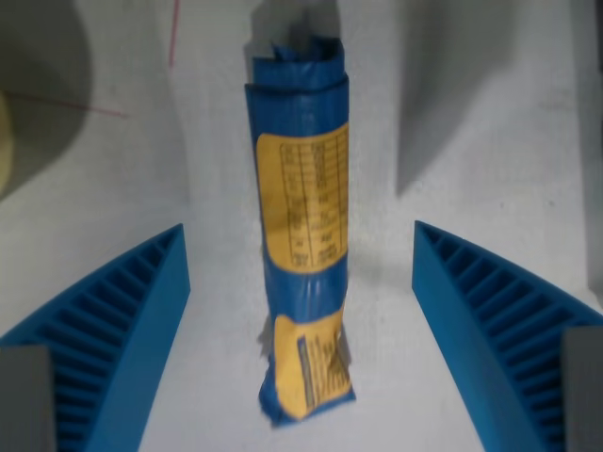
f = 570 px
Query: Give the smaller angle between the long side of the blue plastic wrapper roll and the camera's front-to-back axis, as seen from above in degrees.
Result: 2°
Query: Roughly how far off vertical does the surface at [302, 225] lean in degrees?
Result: 75°
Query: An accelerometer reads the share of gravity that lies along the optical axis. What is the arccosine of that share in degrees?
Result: 25°
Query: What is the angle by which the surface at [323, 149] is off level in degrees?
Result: 18°
